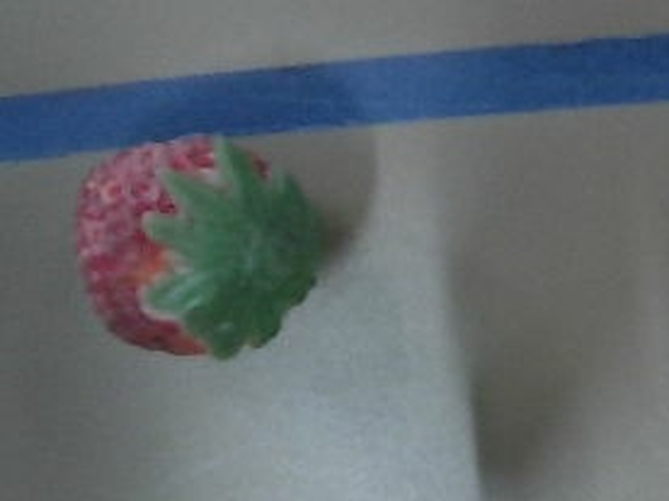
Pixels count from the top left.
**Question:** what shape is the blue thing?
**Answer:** Long, straight strip

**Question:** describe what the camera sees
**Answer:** A red toy-looking strawberry with a green leafy cap sits on a pale grey surface next to a strip of blue tape.

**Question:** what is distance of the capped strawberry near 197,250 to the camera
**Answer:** 0.150 meters.

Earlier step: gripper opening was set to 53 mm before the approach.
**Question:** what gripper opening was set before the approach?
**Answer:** It was set to 53 mm.

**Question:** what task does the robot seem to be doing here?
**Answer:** It's probably picking up or placing the strawberry, though the photo alone doesn't confirm which.

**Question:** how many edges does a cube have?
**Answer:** 12 edges

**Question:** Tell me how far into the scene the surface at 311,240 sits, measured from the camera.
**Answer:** 0.162 meters.

